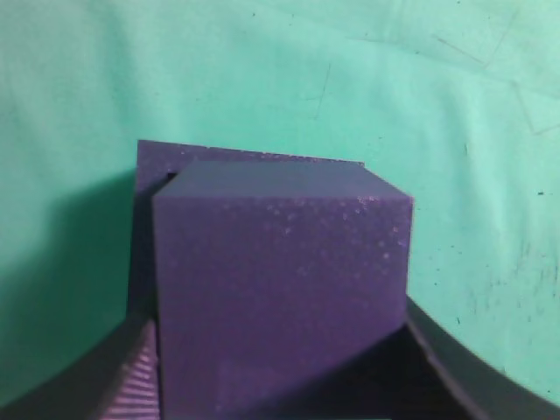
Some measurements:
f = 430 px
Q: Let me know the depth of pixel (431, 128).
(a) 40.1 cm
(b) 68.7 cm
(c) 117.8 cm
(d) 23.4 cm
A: (d) 23.4 cm
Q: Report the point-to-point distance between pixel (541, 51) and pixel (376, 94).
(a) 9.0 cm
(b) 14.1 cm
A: (a) 9.0 cm
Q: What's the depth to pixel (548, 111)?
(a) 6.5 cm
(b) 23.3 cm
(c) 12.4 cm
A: (b) 23.3 cm
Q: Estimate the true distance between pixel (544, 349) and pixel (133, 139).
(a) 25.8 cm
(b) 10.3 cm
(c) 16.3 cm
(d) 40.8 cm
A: (a) 25.8 cm
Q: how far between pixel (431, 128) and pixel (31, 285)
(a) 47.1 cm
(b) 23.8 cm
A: (b) 23.8 cm
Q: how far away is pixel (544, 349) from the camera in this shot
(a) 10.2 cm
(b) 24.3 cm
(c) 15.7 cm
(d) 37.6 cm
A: (b) 24.3 cm
